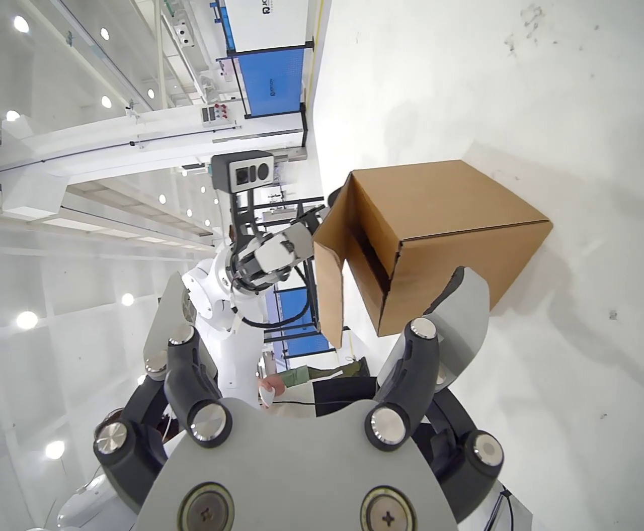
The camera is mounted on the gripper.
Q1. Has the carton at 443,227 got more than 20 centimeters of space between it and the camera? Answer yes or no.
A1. no

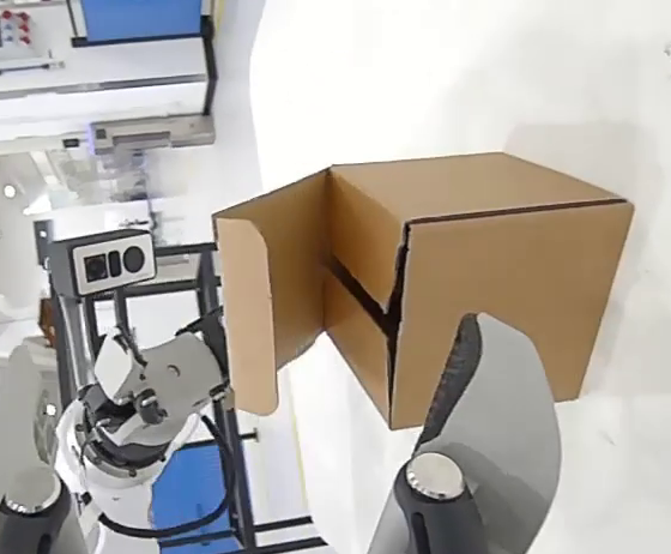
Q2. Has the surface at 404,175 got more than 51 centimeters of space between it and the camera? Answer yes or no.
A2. no

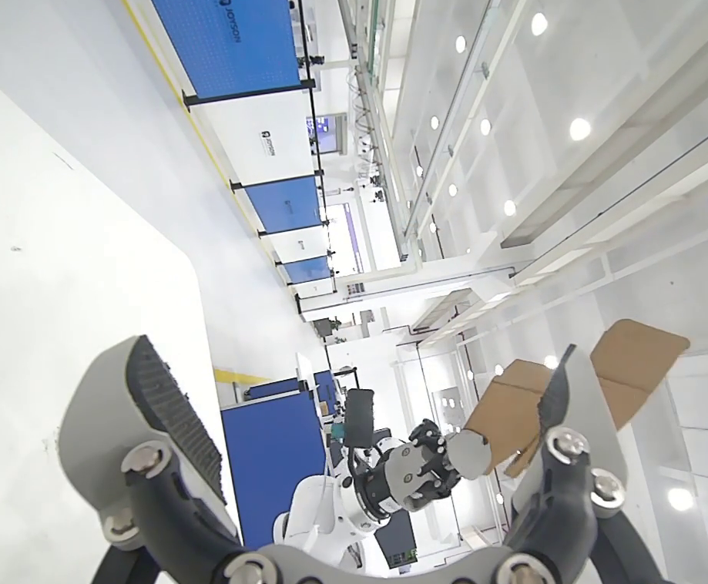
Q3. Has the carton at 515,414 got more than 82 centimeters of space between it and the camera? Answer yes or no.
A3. no

